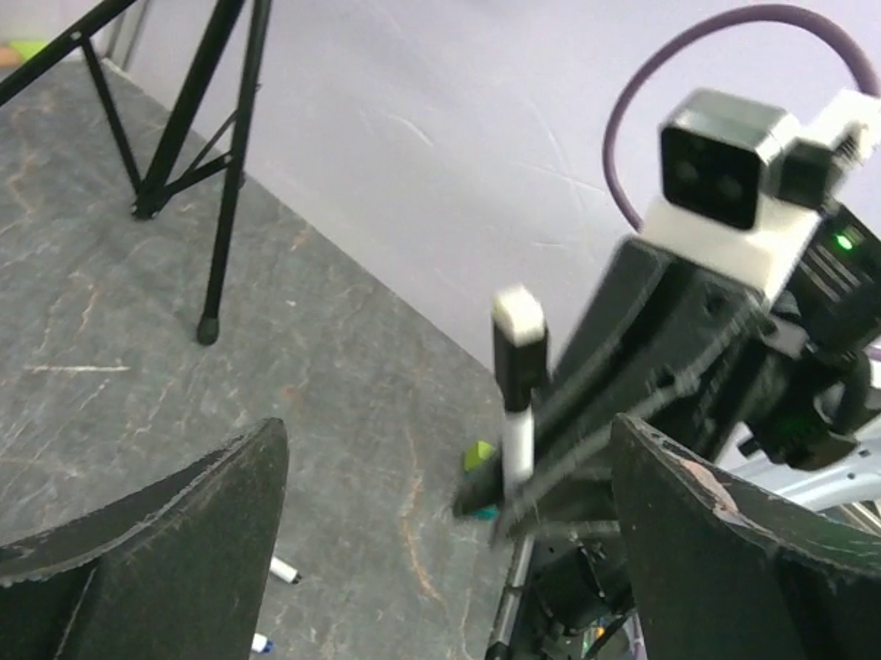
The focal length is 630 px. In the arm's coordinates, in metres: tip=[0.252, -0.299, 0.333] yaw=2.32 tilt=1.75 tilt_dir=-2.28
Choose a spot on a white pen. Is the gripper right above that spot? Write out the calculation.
White pen: at (287, 571)
Spot straight below the gripper: below the picture
Offset right in the picture ≈ 0.062 m
Offset up in the picture ≈ 0.152 m
Picture right, in the arm's axes = (cos(yaw), sin(yaw)) = (cos(2.32), sin(2.32)) = (-0.681, 0.732)
Picture up, in the arm's axes = (-sin(yaw), cos(yaw)) = (-0.732, -0.681)
Move = offset right * picture right + offset up * picture up = 0.062 * (-0.681, 0.732) + 0.152 * (-0.732, -0.681) = (-0.153, -0.058) m
New position = tip + move = (0.252, -0.299) + (-0.153, -0.058) = (0.099, -0.357) m
Distance to move = sqrt((-0.153)^2 + (-0.058)^2) = 0.164 m
Lined up (within 0.02 m)? 0.164 >= 0.02, so no
